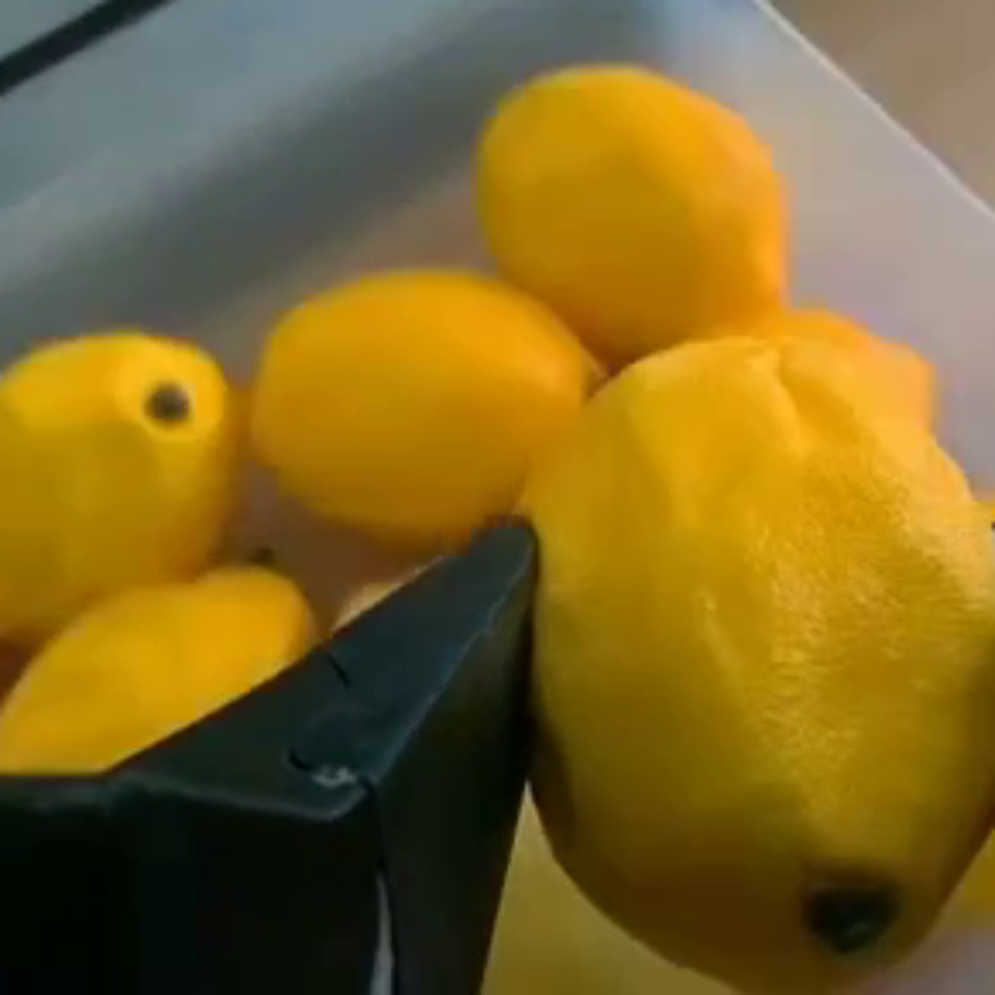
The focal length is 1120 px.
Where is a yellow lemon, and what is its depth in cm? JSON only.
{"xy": [423, 379], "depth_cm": 18.9}
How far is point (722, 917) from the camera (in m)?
0.086
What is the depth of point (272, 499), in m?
0.208
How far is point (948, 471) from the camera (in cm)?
10.1
